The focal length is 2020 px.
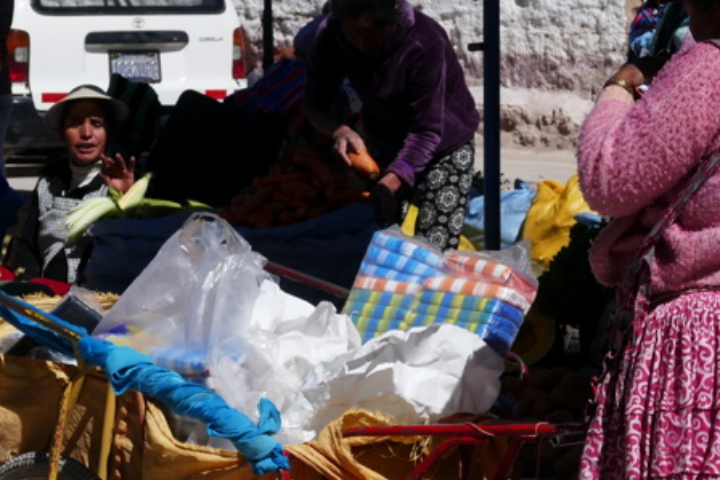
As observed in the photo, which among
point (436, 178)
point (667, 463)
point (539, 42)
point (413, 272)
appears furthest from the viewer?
point (539, 42)

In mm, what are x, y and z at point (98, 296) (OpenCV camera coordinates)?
(-666, 144, 5170)

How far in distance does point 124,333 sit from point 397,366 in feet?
2.17

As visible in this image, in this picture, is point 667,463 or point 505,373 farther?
point 505,373

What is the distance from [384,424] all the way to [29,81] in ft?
32.8

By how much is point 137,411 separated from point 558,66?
13022 millimetres

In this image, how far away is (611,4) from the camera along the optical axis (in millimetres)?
16927

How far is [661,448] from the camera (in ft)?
13.0

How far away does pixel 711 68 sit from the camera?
12.9ft

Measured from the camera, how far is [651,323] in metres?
4.06

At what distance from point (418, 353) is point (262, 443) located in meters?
0.46

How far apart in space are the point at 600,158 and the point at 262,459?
93 cm

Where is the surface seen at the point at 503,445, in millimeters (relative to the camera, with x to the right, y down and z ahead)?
(317, 453, 4425)

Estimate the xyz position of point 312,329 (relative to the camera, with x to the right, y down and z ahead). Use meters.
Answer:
(-0.11, 0.21, 4.64)

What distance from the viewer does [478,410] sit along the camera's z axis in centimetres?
446

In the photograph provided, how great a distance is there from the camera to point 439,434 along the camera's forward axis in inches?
167

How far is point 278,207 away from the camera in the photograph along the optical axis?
6319 mm

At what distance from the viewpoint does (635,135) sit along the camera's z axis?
399cm

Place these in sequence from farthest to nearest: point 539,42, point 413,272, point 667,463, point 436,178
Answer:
point 539,42
point 436,178
point 413,272
point 667,463

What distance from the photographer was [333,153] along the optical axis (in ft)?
22.3

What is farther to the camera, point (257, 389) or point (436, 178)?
point (436, 178)

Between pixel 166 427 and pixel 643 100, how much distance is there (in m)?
1.23

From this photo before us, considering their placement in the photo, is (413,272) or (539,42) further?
(539,42)
